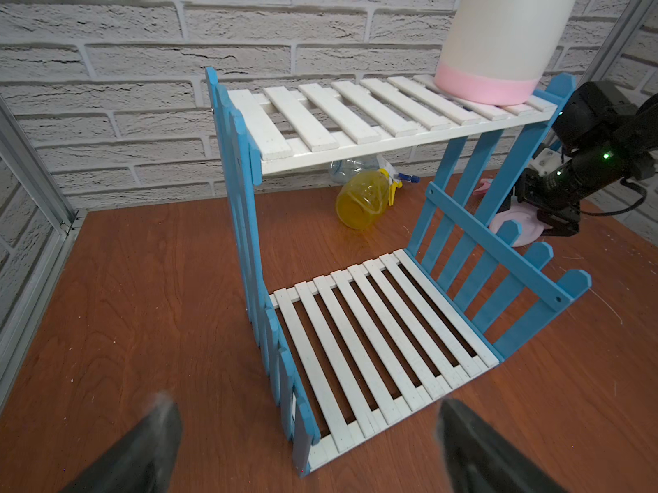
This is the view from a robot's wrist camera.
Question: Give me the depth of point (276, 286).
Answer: approximately 43.7 cm

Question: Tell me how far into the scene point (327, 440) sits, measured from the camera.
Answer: approximately 29.7 cm

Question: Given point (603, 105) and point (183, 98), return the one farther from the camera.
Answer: point (183, 98)

